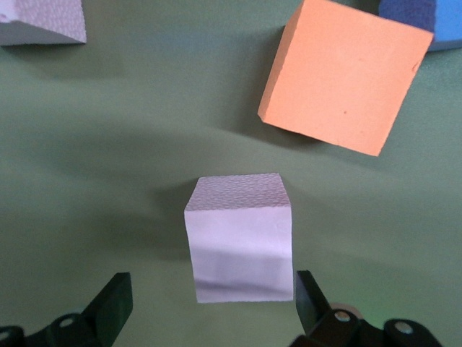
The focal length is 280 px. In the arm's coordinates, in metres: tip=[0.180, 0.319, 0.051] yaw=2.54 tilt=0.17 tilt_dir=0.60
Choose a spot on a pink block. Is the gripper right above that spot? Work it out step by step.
Pink block: pixel (240, 238)
Going straight down, the gripper lands at: (214, 276)
Error right in the image: about 0.016 m
Error up in the image: about 0.030 m
Image right, in the arm's axes = (cos(yaw), sin(yaw)) = (cos(2.54), sin(2.54)) = (-0.824, 0.566)
Image up, in the arm's axes = (-sin(yaw), cos(yaw)) = (-0.566, -0.824)
Move = error right * image right + error up * image up = 0.016 * (-0.824, 0.566) + 0.030 * (-0.566, -0.824) = (-0.030, -0.016) m
Target = tip + move = (0.180, 0.319) + (-0.030, -0.016) = (0.150, 0.303) m
Distance to move = sqrt((-0.030)^2 + (-0.016)^2) = 0.034 m
Lined up (within 0.02 m)? 0.034 >= 0.02, so no
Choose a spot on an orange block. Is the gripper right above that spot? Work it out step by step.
Orange block: pixel (346, 79)
Going straight down, the gripper lands at: (214, 276)
Error right in the image: about 0.064 m
Error up in the image: about 0.108 m
Image right, in the arm's axes = (cos(yaw), sin(yaw)) = (cos(2.54), sin(2.54)) = (-0.824, 0.566)
Image up, in the arm's axes = (-sin(yaw), cos(yaw)) = (-0.566, -0.824)
Move = error right * image right + error up * image up = 0.064 * (-0.824, 0.566) + 0.108 * (-0.566, -0.824) = (-0.114, -0.053) m
Target = tip + move = (0.180, 0.319) + (-0.114, -0.053) = (0.066, 0.266) m
Distance to move = sqrt((-0.114)^2 + (-0.053)^2) = 0.126 m
Lined up (within 0.02 m)? 0.126 >= 0.02, so no
